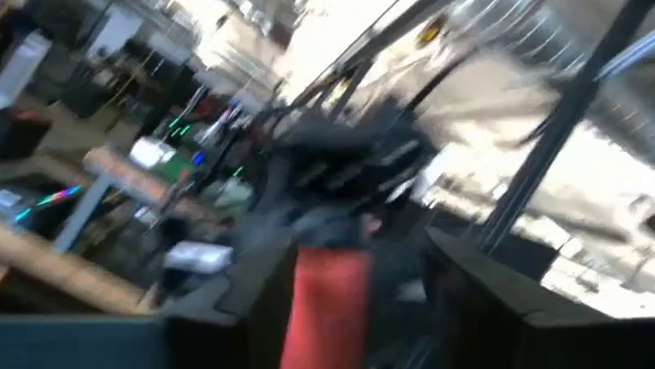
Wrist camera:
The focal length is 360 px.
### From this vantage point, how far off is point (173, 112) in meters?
About 4.41 m.

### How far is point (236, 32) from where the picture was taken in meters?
4.34 m, roughly.

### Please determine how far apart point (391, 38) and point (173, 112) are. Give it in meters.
2.97 m

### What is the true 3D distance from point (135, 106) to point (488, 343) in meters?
Best guess: 5.02 m.

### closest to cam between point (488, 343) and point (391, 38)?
It looks like point (488, 343) is nearer.

